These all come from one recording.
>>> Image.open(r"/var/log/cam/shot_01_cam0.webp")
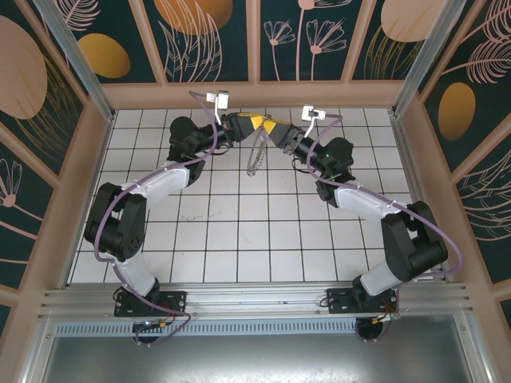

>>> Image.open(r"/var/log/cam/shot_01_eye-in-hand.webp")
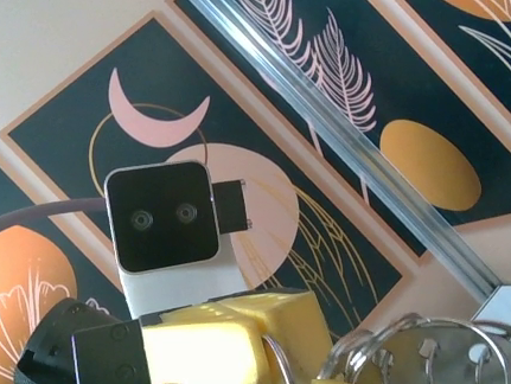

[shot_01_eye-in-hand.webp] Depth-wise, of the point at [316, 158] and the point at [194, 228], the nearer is the point at [194, 228].
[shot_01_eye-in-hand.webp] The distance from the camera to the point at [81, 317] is 24.4 centimeters.
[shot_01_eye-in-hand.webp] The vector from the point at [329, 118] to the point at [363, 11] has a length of 22.1 centimeters.
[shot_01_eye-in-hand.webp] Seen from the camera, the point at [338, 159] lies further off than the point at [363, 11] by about 20.8 centimeters.
